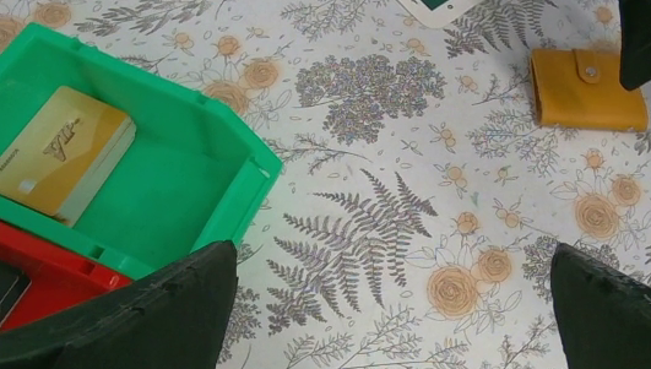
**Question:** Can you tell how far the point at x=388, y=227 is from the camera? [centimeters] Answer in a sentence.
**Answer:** In camera coordinates, the point at x=388, y=227 has a depth of 40.8 centimeters.

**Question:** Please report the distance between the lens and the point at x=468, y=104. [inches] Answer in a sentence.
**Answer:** In this image, the depth of the point at x=468, y=104 is roughly 17.9 inches.

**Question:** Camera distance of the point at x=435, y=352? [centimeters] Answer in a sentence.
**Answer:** In this image, the depth of the point at x=435, y=352 is roughly 37.3 centimeters.

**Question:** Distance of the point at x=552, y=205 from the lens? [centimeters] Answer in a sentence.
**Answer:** The point at x=552, y=205 has a depth from the camera of 42.2 centimeters.

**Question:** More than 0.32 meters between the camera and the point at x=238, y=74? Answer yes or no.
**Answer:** yes

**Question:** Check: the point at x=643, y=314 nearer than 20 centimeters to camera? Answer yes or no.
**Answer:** yes

